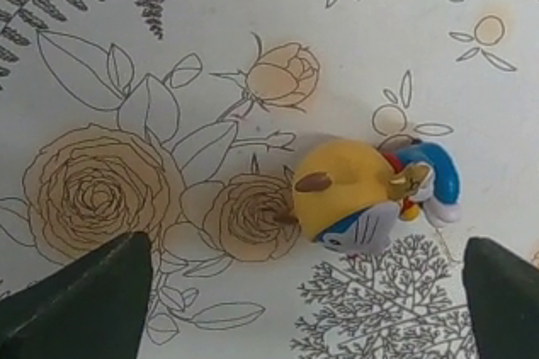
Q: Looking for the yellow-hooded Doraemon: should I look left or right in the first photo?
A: right
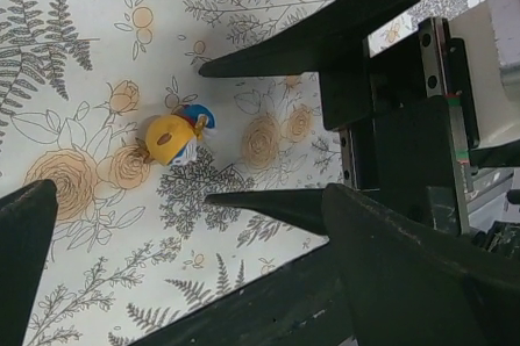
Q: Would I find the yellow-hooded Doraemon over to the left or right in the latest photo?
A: left
